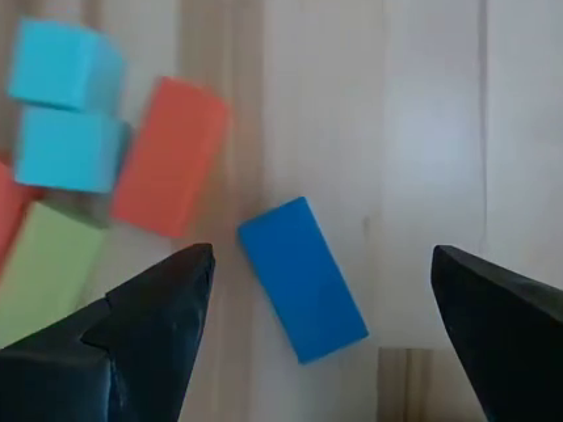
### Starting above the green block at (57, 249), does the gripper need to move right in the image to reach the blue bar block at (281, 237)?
yes

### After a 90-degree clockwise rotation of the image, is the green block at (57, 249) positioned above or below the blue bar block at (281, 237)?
above

